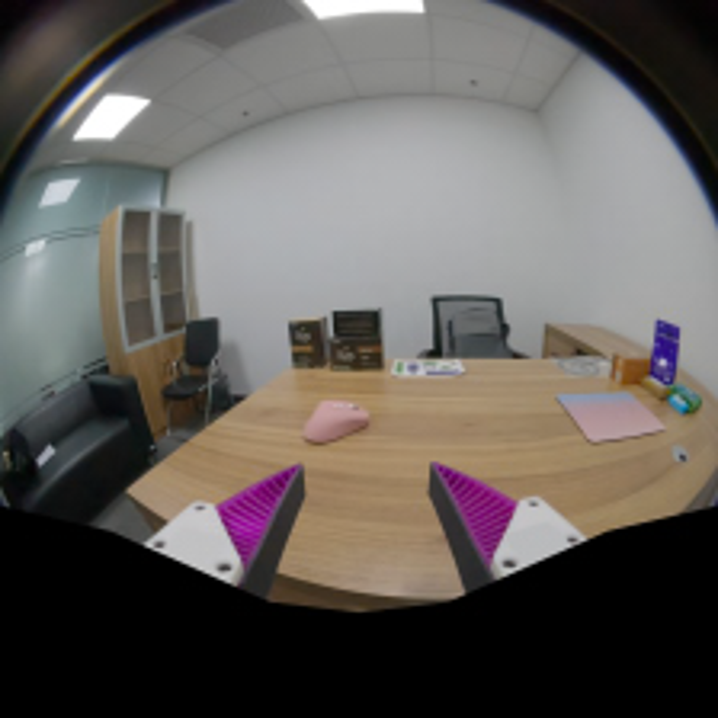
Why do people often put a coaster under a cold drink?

A coaster keeps moisture from the glass from marking the table.

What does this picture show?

It shows an office seen through a fisheye lens, with a two-fingered gripper in front of a wooden desk holding various items, and chairs, a cabinet and a black sofa around it.

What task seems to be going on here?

A gripper with open jaws seems to be getting ready to handle something on the desk.

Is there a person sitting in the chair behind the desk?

No, it's empty.

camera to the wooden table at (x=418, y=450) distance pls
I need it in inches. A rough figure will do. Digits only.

16

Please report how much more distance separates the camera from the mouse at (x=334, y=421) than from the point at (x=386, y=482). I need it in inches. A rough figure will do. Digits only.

5

